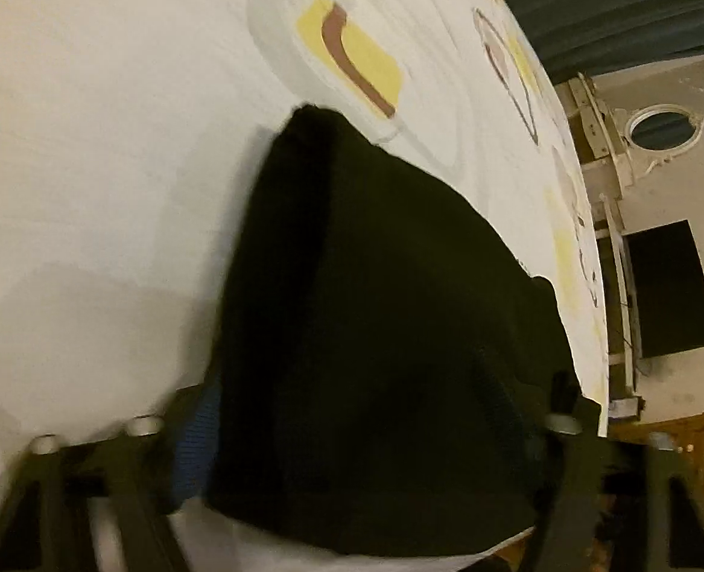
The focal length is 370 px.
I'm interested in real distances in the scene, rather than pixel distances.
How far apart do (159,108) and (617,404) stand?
228.4 cm

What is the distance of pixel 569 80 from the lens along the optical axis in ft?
8.12

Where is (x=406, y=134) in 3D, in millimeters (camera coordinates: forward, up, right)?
(218, 95, 35)

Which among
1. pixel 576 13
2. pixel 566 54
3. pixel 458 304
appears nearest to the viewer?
pixel 458 304

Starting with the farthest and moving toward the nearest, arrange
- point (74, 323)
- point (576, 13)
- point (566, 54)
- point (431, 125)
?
point (566, 54)
point (576, 13)
point (431, 125)
point (74, 323)

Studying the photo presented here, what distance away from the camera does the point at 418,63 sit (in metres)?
0.26

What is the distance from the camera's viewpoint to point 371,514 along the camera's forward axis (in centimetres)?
11.2

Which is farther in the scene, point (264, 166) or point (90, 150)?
point (264, 166)

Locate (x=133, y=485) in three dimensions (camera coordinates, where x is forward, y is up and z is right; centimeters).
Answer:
(5.4, -3.9, -4.1)

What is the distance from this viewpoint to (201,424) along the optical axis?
0.08m

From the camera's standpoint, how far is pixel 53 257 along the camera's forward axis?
0.07 metres

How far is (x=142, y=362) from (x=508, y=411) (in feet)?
0.31

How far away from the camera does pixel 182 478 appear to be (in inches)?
2.62

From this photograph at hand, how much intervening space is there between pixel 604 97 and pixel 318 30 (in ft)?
12.01

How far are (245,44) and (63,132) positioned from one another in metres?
0.09

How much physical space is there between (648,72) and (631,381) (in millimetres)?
2854

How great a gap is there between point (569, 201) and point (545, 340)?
1.912 ft

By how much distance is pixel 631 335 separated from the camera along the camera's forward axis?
1665 mm

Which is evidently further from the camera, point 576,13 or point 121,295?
point 576,13

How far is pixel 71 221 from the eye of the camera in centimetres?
7.7

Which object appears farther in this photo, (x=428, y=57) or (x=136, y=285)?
(x=428, y=57)

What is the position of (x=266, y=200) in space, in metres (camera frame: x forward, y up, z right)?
(0.119, 0.028, -0.028)

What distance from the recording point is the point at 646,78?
2.22m
